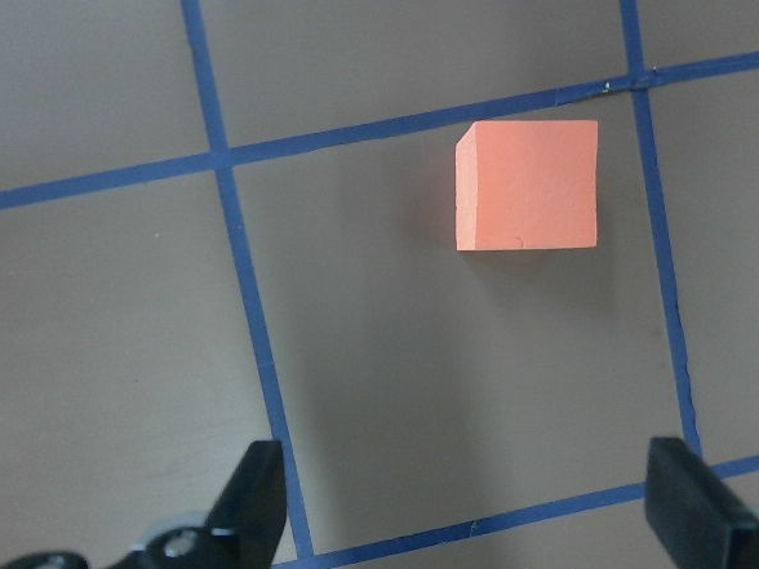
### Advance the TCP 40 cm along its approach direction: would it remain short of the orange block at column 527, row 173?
no

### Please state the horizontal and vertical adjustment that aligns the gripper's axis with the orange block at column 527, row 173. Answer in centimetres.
right: 3.7 / up: 7.4

